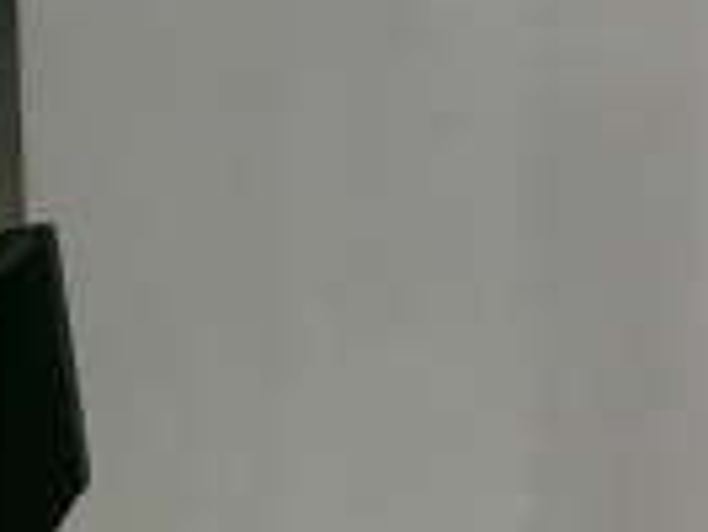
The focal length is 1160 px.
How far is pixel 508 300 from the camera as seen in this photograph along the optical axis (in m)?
0.220

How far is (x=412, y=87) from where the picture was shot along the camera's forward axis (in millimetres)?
223

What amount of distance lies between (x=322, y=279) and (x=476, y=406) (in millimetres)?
38

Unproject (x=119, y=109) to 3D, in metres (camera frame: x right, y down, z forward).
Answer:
(-0.045, -0.031, 0.235)

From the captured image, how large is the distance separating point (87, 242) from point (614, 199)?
0.103 m

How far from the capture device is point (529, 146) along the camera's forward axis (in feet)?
0.717

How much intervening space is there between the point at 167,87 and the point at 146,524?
0.278 ft

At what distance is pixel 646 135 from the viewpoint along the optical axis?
21.4 centimetres

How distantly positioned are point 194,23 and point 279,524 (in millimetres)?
98

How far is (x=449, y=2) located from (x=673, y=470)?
0.325 ft

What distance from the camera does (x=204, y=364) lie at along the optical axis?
23.3 centimetres

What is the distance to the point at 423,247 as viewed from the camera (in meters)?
0.223

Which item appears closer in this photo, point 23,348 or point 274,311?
point 23,348

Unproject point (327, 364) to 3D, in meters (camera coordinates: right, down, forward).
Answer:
(-0.004, 0.019, 0.228)

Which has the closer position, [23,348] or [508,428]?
[23,348]

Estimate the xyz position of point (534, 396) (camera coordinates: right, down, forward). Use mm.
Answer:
(35, 25, 220)

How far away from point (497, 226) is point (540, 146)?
0.057ft

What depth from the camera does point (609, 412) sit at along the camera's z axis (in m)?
0.217

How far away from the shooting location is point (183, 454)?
23.4 centimetres

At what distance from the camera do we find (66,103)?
0.237m
